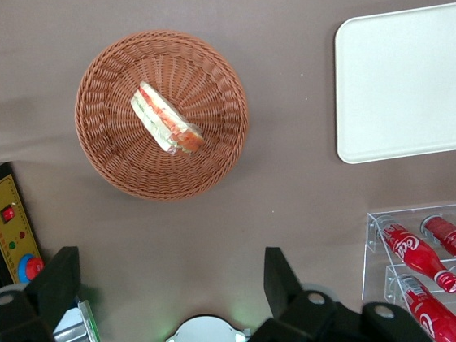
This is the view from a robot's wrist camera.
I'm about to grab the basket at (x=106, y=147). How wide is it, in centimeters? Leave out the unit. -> 29.0
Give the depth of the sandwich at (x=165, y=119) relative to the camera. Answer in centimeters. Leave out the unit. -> 48.6
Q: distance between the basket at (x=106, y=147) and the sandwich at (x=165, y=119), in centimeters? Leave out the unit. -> 15.6
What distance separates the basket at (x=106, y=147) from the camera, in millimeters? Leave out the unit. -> 580
